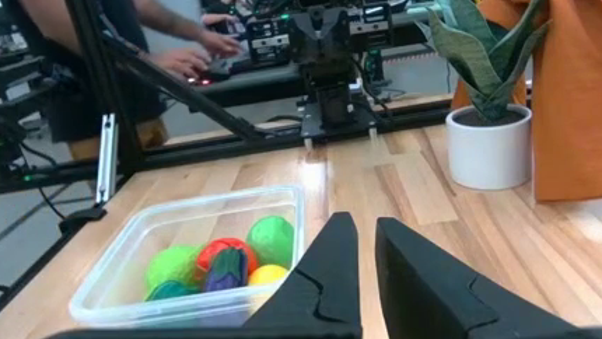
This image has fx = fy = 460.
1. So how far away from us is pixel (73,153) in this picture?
roughly 92 centimetres
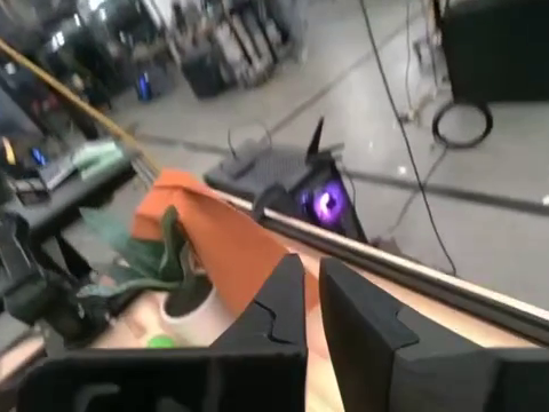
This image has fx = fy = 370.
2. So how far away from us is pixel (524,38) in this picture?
roughly 186 centimetres
